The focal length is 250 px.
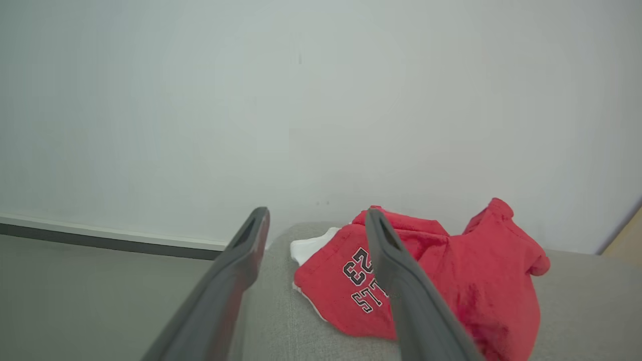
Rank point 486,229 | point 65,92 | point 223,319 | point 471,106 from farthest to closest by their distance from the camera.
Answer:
1. point 471,106
2. point 65,92
3. point 486,229
4. point 223,319

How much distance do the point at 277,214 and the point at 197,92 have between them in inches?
14.13

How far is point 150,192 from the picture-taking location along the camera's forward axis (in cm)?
62.5

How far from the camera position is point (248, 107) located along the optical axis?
0.558 m

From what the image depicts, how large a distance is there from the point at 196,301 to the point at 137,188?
0.703 metres

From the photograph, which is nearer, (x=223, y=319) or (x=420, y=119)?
(x=223, y=319)

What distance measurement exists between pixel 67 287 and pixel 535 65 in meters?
1.270

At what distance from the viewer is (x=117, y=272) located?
2.062 ft

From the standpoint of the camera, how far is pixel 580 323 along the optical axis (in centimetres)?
32.3

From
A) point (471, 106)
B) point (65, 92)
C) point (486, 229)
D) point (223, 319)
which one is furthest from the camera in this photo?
point (471, 106)

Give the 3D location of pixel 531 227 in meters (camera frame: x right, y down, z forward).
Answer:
(0.766, 0.098, 0.857)

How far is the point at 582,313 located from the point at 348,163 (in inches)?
20.58

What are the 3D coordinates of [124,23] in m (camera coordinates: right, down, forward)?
(-0.383, -0.346, 0.454)

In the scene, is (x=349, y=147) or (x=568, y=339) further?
(x=349, y=147)

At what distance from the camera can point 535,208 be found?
2.677 feet

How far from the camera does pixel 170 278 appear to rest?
661mm

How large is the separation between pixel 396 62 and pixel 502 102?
0.313 meters

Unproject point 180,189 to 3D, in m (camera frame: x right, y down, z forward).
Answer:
(-0.363, -0.029, 0.632)

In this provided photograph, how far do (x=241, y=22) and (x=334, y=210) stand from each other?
501 millimetres

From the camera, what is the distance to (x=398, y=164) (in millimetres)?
675

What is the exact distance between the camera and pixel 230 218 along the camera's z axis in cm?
69.2

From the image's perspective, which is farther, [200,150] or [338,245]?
[200,150]

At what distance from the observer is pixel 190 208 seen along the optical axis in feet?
2.173
